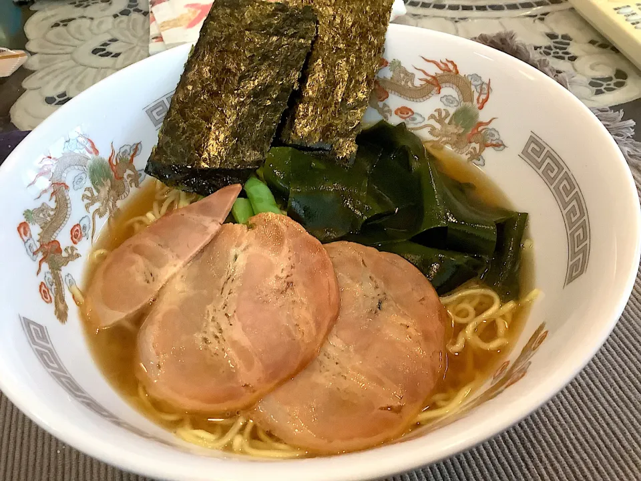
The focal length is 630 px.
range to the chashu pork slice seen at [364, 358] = 17.9 centimetres
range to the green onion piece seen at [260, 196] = 22.3 centimetres
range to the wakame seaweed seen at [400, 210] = 22.3 centimetres
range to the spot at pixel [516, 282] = 20.5 centimetres
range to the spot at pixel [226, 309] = 18.2 centimetres
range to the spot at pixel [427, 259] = 20.6 centimetres
